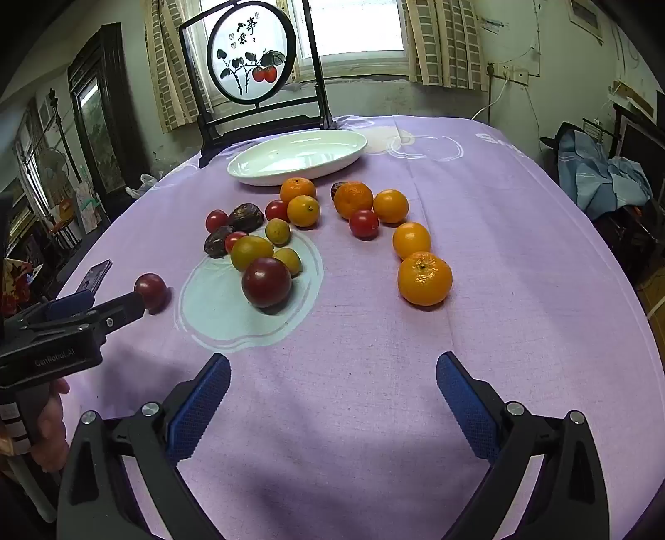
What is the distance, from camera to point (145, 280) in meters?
0.21

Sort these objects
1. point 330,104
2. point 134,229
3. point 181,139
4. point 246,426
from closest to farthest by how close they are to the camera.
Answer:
point 246,426 → point 134,229 → point 330,104 → point 181,139

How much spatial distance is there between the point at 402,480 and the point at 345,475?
0.109ft

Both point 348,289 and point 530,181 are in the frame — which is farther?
point 530,181

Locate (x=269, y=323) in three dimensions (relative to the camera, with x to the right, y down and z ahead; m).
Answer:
(-0.051, 0.033, 0.200)

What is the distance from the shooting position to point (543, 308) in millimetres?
162

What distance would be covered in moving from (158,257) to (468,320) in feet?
1.24

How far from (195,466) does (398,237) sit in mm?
242

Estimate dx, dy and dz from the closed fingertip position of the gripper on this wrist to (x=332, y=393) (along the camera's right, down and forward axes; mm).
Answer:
(-2, 34, 25)

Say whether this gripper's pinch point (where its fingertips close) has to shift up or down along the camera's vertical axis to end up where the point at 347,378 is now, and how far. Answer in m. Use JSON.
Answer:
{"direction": "down", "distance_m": 0.026}

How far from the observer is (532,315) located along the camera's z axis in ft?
0.53

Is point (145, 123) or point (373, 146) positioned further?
point (145, 123)

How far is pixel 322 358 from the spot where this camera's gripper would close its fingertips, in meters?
0.05

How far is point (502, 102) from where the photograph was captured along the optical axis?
2.510 ft

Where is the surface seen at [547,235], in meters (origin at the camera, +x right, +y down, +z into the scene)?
(0.249, -0.055, 0.217)

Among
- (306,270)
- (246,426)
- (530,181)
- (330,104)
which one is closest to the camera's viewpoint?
(246,426)

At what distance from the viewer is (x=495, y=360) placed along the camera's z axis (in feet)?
0.48

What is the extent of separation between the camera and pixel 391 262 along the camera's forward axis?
23.0 cm

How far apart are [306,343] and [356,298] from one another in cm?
5.4

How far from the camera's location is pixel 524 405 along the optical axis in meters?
0.12

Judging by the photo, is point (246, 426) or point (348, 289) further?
point (348, 289)

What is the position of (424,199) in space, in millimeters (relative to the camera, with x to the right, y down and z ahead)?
(114, -105, 296)

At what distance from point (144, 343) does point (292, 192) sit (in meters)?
0.24

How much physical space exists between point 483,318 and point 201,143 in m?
1.57

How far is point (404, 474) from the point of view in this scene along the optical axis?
111 millimetres

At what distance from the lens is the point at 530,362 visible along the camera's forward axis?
13.7 cm

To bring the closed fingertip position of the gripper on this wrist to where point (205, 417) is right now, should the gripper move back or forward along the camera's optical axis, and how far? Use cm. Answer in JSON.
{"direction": "back", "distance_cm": 4.9}
